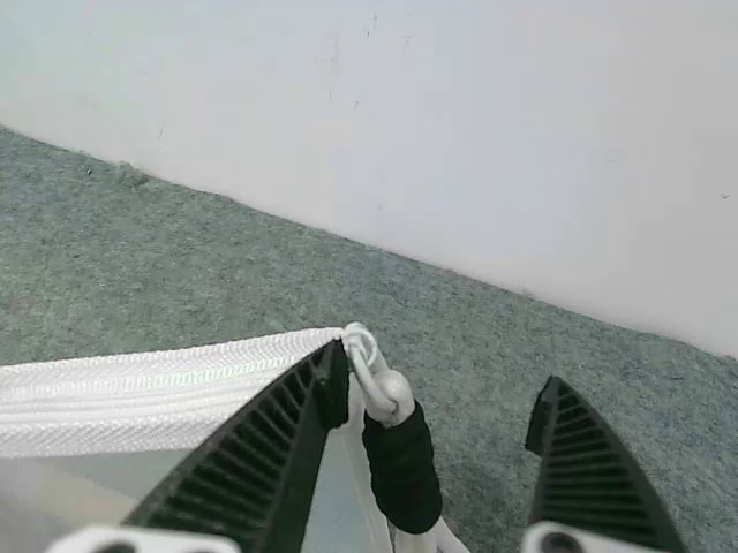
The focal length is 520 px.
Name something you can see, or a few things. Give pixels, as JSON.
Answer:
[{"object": "white zip tape", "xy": [140, 373]}]

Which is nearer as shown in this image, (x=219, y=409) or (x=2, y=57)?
(x=219, y=409)

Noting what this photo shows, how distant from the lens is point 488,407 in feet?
0.982

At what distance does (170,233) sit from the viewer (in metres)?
0.364

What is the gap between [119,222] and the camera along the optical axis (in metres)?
0.366

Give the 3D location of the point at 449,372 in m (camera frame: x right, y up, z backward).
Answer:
(0.042, -0.057, -0.310)

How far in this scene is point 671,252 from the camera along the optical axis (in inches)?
13.97

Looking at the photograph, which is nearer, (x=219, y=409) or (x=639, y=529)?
(x=639, y=529)

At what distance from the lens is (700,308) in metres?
0.361

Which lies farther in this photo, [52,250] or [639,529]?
[52,250]

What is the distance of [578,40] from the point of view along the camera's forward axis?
0.301 metres

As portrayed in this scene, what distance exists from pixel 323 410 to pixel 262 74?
33.5 cm

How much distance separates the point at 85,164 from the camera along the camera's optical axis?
402 mm

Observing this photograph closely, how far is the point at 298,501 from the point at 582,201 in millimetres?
319

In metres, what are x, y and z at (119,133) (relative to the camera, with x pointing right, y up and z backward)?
(-0.216, 0.120, -0.434)

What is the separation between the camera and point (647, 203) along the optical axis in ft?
1.132

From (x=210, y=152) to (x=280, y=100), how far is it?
7.4 centimetres

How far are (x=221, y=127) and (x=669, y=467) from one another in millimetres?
382
